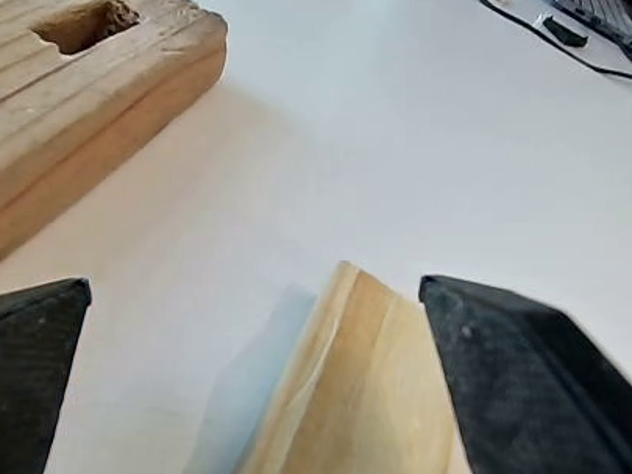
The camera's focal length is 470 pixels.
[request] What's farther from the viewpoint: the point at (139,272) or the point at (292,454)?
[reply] My answer is the point at (139,272).
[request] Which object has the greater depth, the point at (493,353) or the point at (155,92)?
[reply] Probably the point at (155,92).
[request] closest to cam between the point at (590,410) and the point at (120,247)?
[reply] The point at (590,410) is closer.
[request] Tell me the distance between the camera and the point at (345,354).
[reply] 11.0 centimetres from the camera.
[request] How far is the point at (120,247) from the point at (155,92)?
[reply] Just about 5.0 centimetres.
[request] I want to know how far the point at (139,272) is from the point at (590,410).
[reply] That's roughly 9.6 centimetres.
